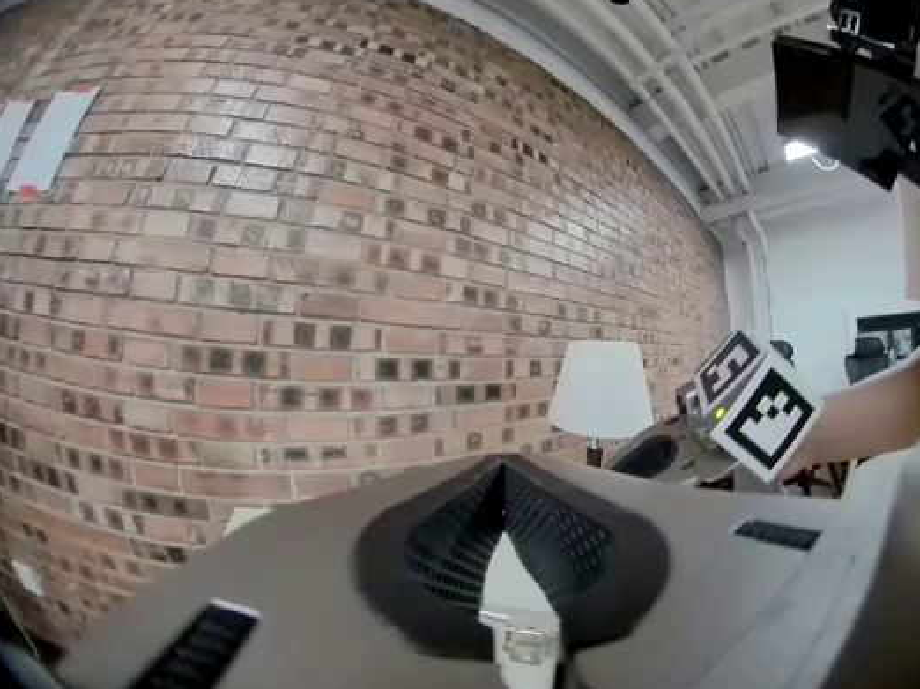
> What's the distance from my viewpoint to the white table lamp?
Roughly 17.7 inches
